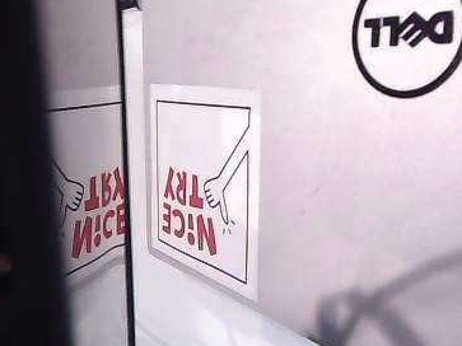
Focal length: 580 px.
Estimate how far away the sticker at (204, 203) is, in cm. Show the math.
True size ≈ 8.9 cm
Edge pixels: (204, 88), (204, 275)
Size in the image = 275 − 88 = 187 px
Distance from the camera = focal length × true size ÷ size in the image = 580 × 8.9 ÷ 187 = 27.6 cm
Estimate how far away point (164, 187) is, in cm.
30.5
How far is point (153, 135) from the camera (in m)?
0.309
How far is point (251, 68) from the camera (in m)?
0.234
